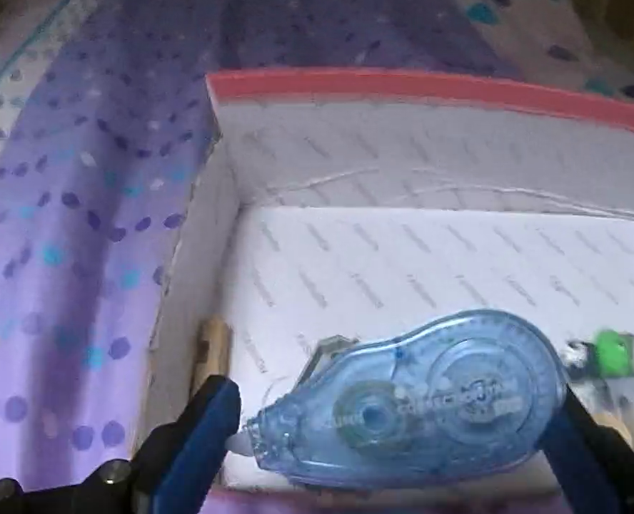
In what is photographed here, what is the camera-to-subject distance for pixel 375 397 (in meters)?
0.098

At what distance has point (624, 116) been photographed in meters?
0.175

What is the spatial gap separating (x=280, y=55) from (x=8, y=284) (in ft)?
1.082

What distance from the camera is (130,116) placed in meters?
0.329

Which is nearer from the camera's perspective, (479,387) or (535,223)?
(479,387)

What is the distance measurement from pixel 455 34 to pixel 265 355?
38.9 cm

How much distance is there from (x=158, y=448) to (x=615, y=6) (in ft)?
2.956

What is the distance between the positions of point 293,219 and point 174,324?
104 mm

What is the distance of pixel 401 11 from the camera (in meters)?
0.426

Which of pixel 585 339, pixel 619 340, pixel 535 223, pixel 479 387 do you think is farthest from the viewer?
pixel 535 223

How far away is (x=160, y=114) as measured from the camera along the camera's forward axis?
344mm

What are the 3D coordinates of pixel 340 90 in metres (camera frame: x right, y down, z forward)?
(0.009, -0.076, 0.192)

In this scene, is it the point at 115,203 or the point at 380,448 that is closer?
the point at 380,448

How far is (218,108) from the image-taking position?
0.205 metres

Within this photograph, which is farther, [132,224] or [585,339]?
[132,224]

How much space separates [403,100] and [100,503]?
0.192 metres

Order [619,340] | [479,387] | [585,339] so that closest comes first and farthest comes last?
1. [479,387]
2. [619,340]
3. [585,339]

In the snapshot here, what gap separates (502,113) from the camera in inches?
7.51

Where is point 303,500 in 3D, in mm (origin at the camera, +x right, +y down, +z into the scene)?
(-9, 98, 159)

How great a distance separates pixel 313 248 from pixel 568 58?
433mm

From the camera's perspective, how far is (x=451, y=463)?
90 millimetres

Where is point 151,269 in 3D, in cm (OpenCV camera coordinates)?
(-9.0, 0.7, 22.8)

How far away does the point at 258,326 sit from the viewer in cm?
21.1
